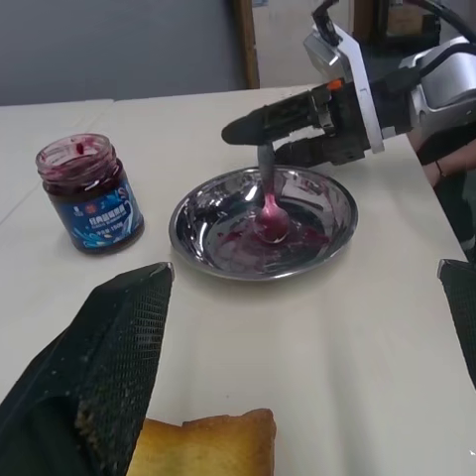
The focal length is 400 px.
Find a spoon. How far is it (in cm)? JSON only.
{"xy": [270, 225], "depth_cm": 30.1}
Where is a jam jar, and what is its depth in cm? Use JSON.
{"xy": [80, 169], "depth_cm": 26.3}
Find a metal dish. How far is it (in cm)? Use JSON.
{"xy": [212, 235], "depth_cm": 30.4}
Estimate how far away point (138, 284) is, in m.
0.081
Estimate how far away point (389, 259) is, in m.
0.282
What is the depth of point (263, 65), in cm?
100.6
